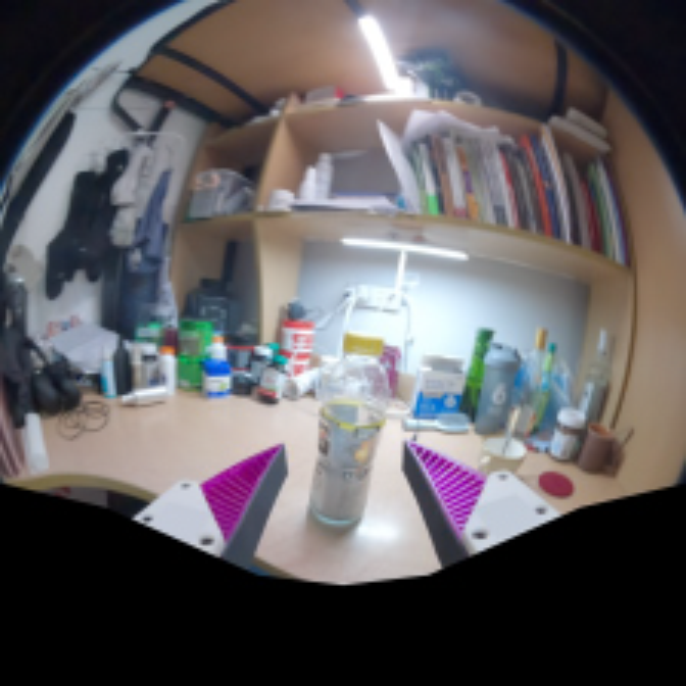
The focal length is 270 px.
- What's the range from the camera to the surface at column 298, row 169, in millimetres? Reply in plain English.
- The surface at column 298, row 169 appears at a camera distance of 741 millimetres.
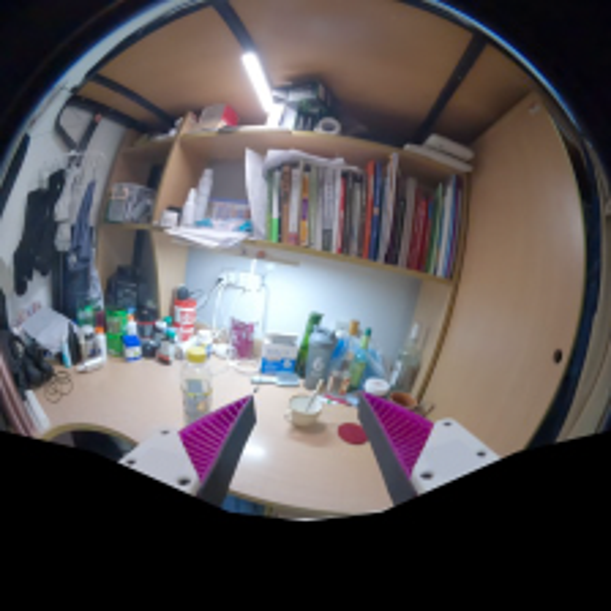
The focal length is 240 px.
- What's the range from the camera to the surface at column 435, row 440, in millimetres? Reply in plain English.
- The surface at column 435, row 440 appears at a camera distance of 77 millimetres.
